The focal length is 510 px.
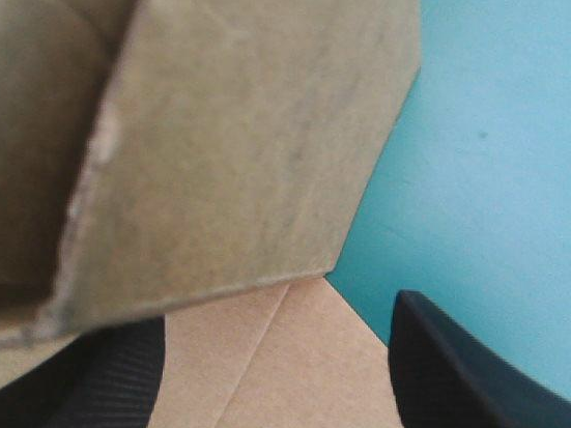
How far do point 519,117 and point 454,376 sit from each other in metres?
0.16

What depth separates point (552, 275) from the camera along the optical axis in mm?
208

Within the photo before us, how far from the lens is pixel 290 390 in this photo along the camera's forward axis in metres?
0.23

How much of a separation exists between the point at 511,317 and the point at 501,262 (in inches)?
0.86

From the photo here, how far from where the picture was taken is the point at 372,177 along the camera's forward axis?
22.8 cm

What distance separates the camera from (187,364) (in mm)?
243

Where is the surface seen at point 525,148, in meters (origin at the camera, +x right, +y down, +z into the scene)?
(0.099, -0.027, 0.214)

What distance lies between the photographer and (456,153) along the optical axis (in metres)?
0.22

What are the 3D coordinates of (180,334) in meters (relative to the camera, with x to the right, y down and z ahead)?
(-0.050, 0.057, 0.244)

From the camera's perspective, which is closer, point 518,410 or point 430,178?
point 518,410

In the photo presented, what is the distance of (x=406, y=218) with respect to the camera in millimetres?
223

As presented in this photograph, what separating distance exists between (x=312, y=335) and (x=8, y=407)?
0.17 meters

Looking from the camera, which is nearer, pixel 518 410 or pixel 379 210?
pixel 518 410

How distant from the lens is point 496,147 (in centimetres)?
21.7

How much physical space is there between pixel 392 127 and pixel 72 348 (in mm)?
166

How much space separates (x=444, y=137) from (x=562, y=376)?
104 mm

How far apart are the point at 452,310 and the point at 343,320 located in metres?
0.04

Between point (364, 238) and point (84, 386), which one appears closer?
point (84, 386)

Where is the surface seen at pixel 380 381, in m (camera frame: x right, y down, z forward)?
(0.040, 0.071, 0.222)

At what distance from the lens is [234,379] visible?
0.777ft

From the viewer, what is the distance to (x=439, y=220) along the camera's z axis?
0.721 ft
